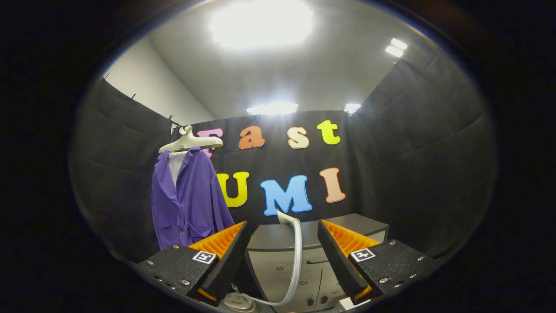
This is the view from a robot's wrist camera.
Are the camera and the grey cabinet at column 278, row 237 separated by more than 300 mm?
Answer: Yes
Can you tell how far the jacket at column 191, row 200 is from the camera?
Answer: About 42.7 cm
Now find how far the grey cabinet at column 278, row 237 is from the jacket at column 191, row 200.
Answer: About 36.3 cm
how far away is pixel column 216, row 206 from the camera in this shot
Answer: About 45.9 cm
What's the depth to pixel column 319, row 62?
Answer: About 184.9 cm
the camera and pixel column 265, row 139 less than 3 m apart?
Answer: Yes
